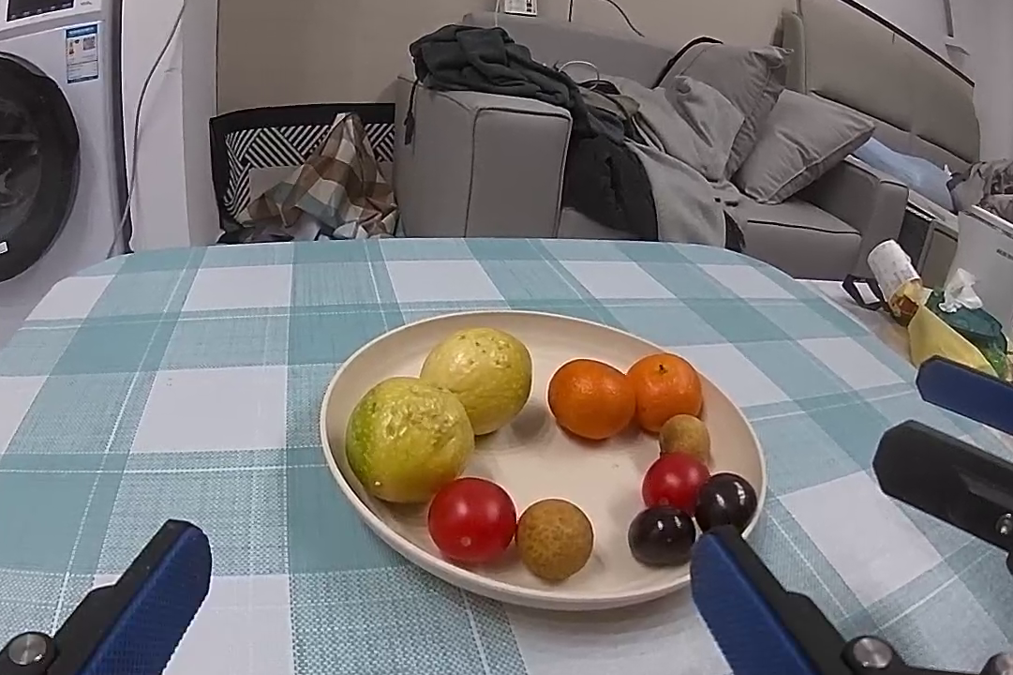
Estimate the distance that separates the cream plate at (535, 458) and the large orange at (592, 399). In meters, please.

About 0.037 m, straight-line.

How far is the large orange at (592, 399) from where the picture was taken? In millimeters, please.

Somewhere near 252 mm.

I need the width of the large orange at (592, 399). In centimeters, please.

4.2 cm wide.

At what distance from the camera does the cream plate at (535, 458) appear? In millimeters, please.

I'd estimate 253 mm.

